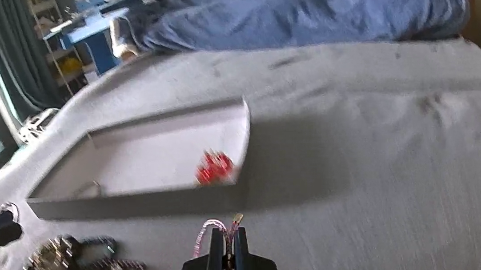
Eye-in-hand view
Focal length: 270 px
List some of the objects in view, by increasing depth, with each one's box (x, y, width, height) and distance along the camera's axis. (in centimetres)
white box: [27, 99, 223, 120], 36.8 cm
blue desk: [60, 8, 68, 67], 143.8 cm

